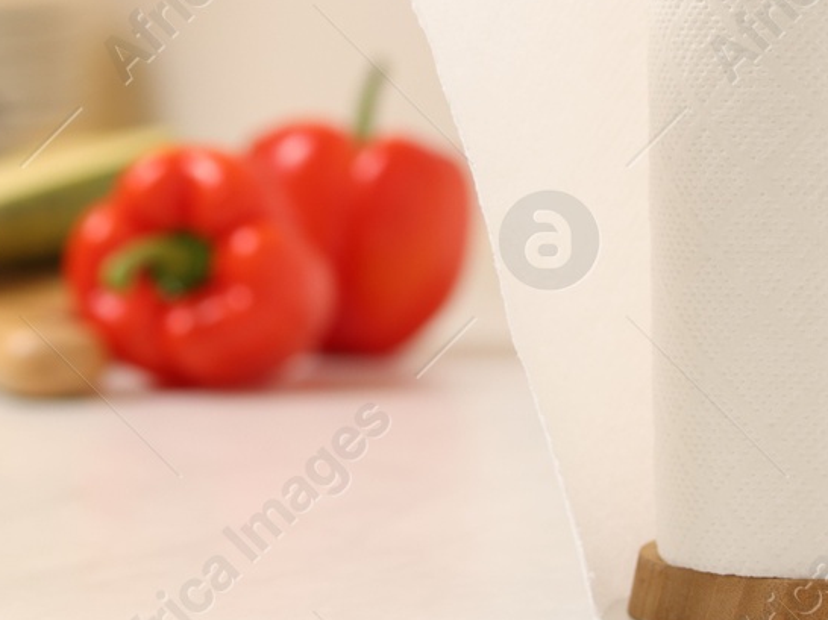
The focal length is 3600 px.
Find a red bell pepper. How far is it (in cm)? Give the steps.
Position in the image: (375, 222)
Edge pixels: (326, 123), (420, 329)
Size in pixels = √((420 − 326)² + (329 − 123)²) = 226 px
Real size ≈ 8.9 cm
Depth = focal length × real size ÷ size in pixels = 3600 × 8.9 ÷ 226 = 141.8 cm
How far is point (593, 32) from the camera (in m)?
0.951
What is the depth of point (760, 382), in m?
0.904
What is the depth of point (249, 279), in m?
1.327
